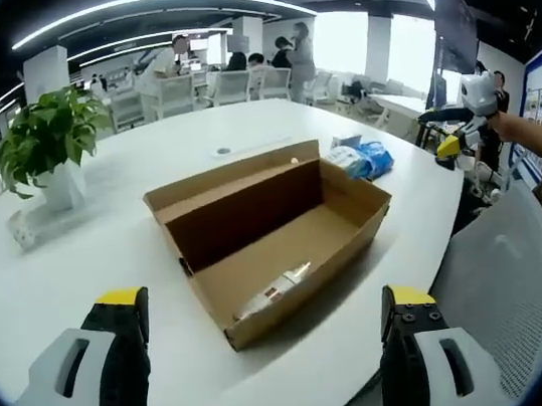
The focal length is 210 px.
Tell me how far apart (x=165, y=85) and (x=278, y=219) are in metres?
2.430

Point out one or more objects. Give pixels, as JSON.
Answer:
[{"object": "small clear cup", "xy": [23, 228]}, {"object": "white table", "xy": [51, 296]}]

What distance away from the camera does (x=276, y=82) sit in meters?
2.666

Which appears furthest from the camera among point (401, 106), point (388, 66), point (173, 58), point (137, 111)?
point (388, 66)

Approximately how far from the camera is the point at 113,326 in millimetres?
58

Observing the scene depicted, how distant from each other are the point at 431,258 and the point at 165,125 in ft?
3.481

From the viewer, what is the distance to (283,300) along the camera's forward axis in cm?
18.7

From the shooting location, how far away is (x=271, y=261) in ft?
1.006

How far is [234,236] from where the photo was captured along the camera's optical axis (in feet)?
1.053

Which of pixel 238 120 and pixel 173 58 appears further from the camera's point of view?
pixel 173 58

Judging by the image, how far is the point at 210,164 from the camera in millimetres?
539

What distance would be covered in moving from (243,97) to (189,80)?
0.737 metres

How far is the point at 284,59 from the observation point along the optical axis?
2.717 metres

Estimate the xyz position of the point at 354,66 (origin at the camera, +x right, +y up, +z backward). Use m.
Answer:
(2.089, 3.305, -4.146)

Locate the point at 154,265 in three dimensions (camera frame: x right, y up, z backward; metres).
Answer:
(-0.181, -0.099, -0.287)

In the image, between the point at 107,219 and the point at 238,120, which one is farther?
the point at 238,120

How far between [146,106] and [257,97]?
5.044 feet

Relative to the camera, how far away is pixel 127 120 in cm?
243.9
